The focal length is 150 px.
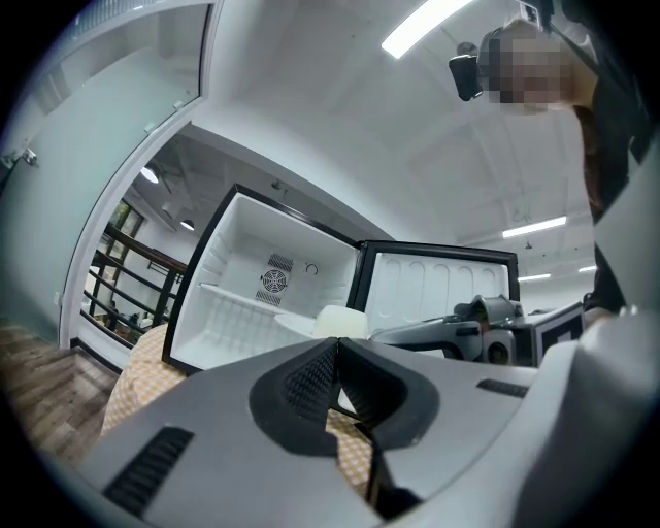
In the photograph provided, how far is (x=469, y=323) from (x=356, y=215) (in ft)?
5.831

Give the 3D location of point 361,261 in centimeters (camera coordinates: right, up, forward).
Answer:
(8.2, 0.8, 43.2)

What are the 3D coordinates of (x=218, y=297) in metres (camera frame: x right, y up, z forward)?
(-0.383, -0.112, 0.451)

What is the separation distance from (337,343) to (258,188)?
130.60 inches

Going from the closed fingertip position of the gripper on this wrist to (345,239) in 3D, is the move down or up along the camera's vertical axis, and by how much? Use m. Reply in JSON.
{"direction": "up", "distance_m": 0.126}

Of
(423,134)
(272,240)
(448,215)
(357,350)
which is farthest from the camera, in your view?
(448,215)

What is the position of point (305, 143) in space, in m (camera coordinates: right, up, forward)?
(-0.313, 1.418, 1.559)

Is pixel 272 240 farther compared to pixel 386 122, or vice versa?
pixel 386 122

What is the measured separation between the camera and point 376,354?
0.079 metres

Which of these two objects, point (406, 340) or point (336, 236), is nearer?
point (406, 340)

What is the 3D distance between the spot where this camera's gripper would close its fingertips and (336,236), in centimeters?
36.3

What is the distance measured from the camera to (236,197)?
33.8cm

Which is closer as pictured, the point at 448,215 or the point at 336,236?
the point at 336,236

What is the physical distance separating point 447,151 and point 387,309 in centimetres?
308.7

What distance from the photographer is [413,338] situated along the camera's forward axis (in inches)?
5.09

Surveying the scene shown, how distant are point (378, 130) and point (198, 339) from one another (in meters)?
3.071

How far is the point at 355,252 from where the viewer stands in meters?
0.469

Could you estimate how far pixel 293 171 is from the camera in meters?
1.387

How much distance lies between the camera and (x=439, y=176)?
2.351 m

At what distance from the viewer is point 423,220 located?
2.660 m

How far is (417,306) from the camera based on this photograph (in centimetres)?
33.2

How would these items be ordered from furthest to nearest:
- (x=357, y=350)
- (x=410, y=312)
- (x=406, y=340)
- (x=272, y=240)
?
(x=272, y=240) > (x=410, y=312) > (x=406, y=340) > (x=357, y=350)

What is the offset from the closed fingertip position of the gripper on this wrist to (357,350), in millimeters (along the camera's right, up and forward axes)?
(7, 1, -22)

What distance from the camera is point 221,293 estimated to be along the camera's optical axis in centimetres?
33.5

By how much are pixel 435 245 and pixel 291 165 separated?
1558 mm

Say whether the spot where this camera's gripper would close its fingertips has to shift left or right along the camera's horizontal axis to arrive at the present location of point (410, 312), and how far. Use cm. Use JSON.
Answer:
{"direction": "right", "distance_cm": 17.4}

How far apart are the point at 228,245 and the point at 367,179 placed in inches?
82.81
